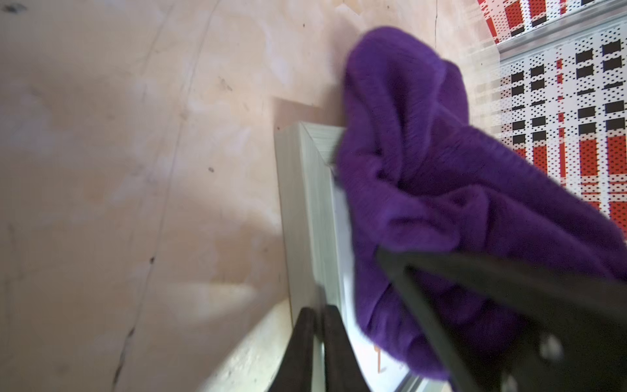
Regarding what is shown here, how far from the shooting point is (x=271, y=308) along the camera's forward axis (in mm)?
99

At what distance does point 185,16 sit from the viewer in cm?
7.5

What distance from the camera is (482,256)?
0.083 metres

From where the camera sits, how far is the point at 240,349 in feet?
0.291

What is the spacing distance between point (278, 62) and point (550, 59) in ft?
2.283

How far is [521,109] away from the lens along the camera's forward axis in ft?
1.715

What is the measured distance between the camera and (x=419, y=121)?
103mm

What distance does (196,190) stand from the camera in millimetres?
77

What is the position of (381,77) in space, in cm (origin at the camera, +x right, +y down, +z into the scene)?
(3.2, -5.3, 10.6)

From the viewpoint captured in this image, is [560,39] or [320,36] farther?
[560,39]

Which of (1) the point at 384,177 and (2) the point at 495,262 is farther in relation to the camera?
(1) the point at 384,177

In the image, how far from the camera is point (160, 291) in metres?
0.071

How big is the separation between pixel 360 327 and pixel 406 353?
0.025 m

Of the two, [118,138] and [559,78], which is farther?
[559,78]

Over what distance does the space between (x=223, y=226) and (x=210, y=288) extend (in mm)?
21

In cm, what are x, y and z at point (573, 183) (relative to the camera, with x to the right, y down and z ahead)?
(54.7, -2.0, 46.2)

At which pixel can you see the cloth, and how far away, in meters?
[440, 186], 0.104 meters
